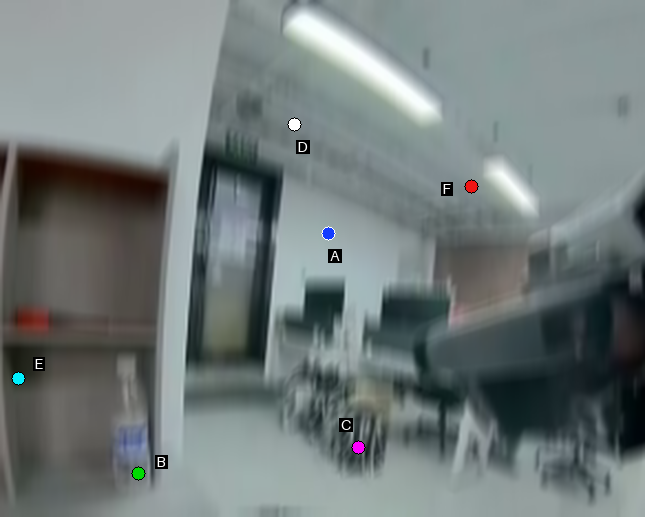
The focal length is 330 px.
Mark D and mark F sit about 2.5 metres from each other.
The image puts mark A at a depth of 4.6 metres.
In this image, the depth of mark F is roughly 4.5 metres.
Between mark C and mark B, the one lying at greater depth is mark C.
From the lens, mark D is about 3.6 metres away.
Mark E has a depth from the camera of 0.4 metres.
